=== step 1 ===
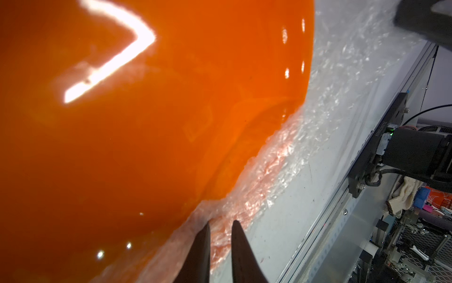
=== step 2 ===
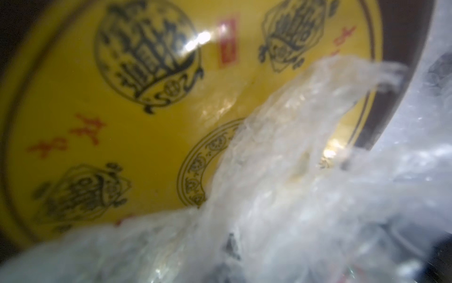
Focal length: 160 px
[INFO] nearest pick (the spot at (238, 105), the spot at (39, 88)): The spot at (39, 88)
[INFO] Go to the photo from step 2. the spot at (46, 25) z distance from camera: 0.04 m
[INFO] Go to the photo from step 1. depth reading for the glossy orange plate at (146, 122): 0.05 m
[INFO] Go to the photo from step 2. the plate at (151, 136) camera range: 0.07 m
